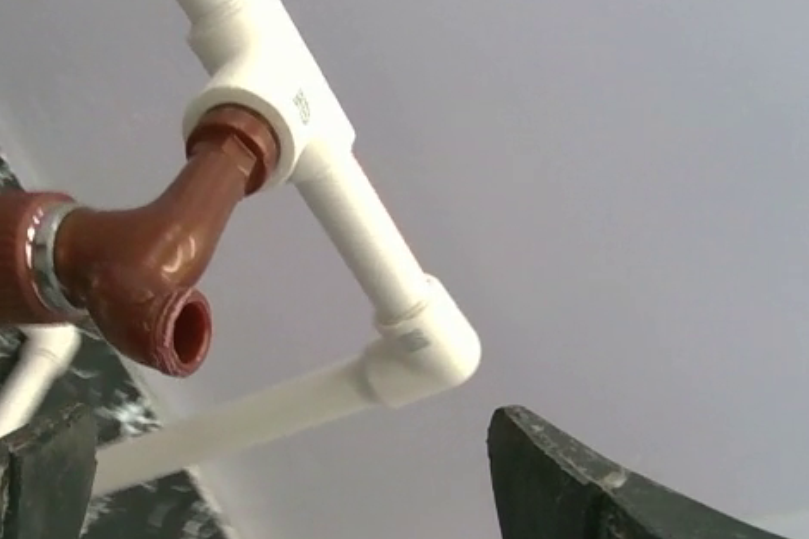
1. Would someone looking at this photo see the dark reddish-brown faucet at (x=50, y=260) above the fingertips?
Yes.
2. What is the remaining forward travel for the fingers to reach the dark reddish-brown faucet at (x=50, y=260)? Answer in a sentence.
Along where the gripper points, the separation between its tips and the dark reddish-brown faucet at (x=50, y=260) is 0.054 meters.
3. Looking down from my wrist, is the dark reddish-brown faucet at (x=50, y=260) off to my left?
yes
